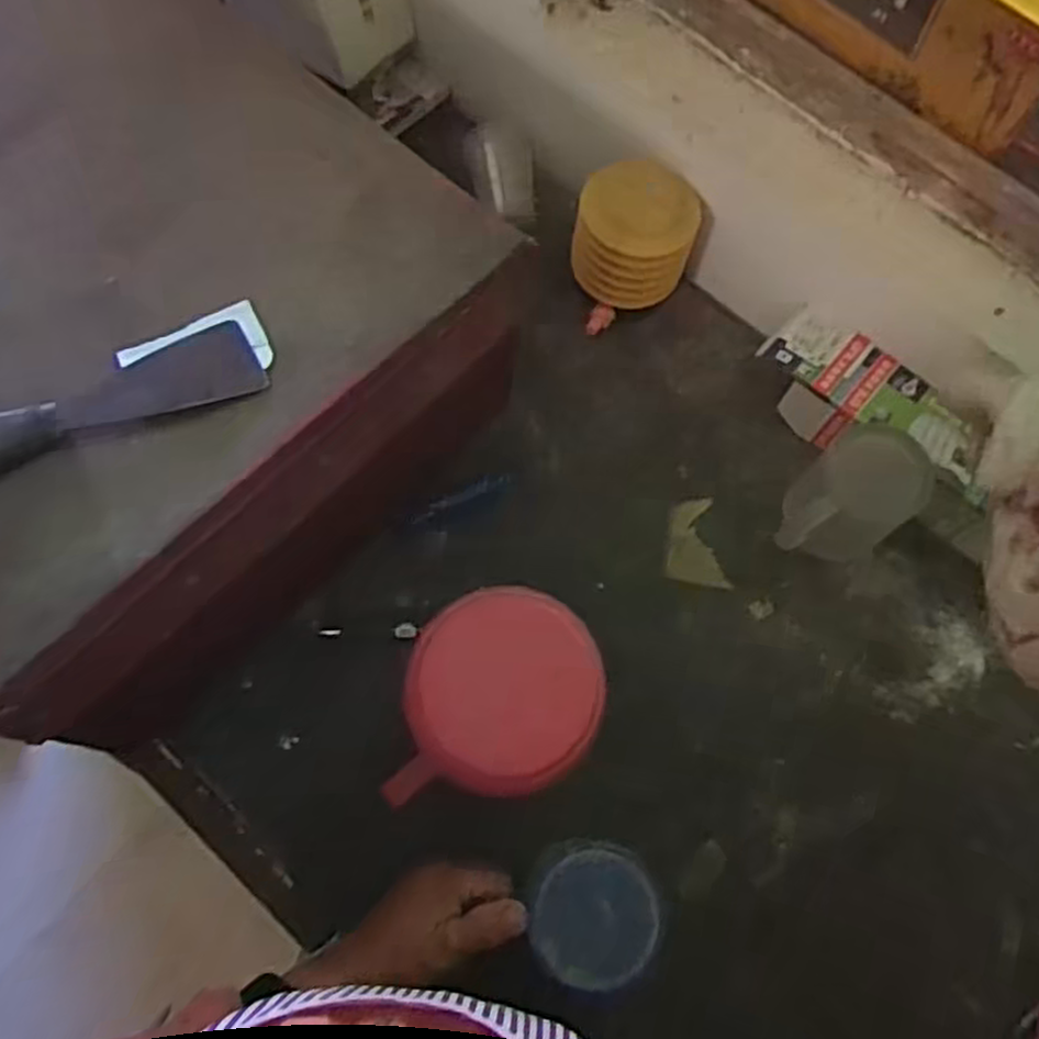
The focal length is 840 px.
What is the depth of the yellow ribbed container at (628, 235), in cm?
68.0
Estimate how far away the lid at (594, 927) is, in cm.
46.9
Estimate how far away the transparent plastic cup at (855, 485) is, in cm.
61.8
